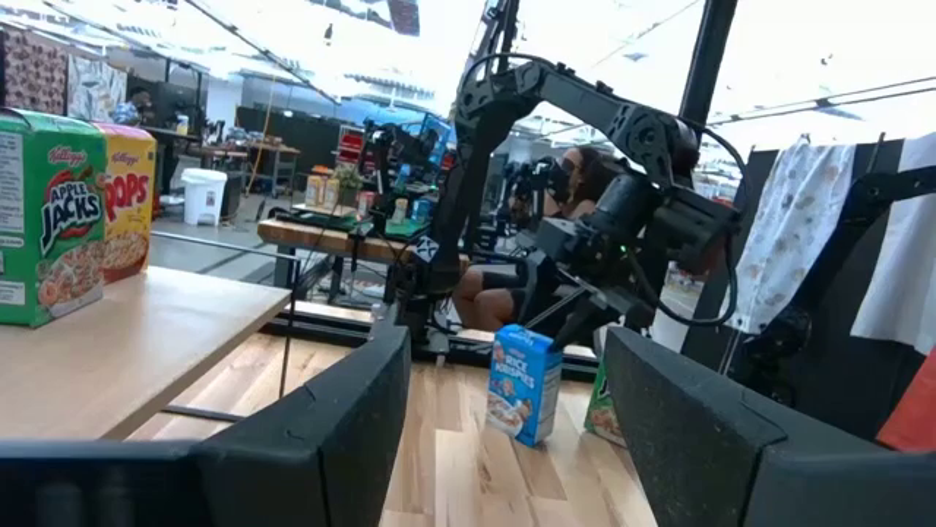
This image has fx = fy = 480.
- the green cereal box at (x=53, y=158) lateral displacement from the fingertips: left by 26.3 centimetres
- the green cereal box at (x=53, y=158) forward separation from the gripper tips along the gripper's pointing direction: 19.0 centimetres
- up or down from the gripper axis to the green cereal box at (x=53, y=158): up
